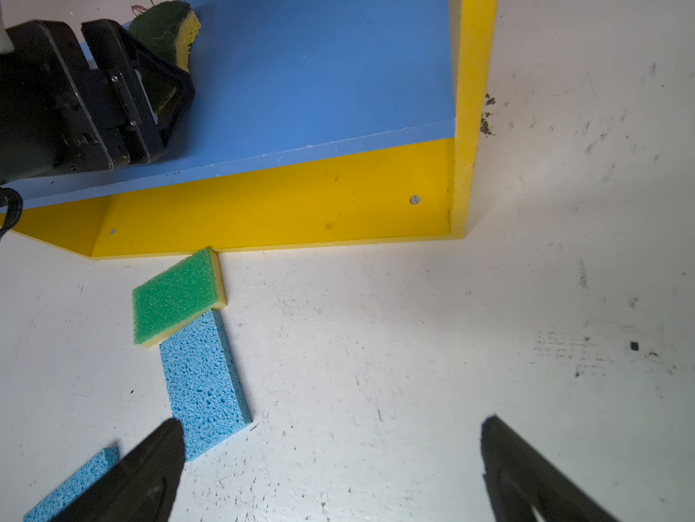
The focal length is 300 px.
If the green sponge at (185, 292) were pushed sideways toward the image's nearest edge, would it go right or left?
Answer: Left
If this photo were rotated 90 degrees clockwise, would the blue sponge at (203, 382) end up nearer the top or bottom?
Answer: Top
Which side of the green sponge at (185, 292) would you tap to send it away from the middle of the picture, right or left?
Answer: Right
